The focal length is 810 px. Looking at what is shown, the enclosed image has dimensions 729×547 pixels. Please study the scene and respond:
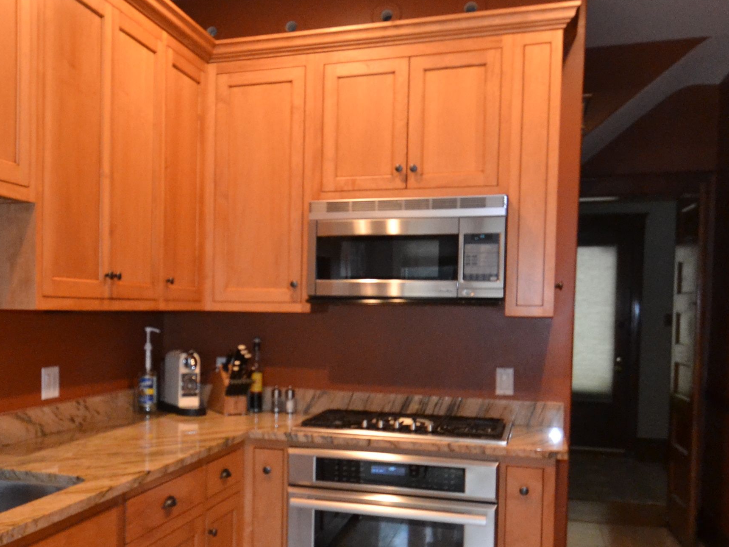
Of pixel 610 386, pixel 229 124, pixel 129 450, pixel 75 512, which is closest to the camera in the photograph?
pixel 75 512

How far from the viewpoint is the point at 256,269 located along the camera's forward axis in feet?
11.5

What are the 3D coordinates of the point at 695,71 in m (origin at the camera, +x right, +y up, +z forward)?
(1.83, 1.15, 5.34)

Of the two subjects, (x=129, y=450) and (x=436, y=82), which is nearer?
(x=129, y=450)

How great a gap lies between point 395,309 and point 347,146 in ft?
2.53

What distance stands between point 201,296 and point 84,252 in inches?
38.5

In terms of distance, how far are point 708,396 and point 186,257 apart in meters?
3.56

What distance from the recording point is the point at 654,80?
16.7 feet

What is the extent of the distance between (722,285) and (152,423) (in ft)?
12.1

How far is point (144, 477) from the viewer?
220cm

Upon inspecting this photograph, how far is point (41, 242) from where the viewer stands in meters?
2.28

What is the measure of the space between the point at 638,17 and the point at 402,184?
173 centimetres

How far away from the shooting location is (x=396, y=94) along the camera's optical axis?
344 cm

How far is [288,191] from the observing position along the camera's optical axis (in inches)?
138

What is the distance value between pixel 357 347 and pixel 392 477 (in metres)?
0.87

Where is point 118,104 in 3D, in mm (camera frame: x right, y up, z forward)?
(-879, 594, 2777)

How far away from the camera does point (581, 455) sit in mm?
8227

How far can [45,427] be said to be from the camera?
108 inches

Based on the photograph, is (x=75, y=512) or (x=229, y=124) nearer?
(x=75, y=512)

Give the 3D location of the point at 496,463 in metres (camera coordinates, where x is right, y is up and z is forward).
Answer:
(0.43, -0.67, 2.95)

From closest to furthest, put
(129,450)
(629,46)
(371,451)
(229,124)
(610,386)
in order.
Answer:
(129,450), (371,451), (229,124), (629,46), (610,386)

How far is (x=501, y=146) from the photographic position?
11.0ft
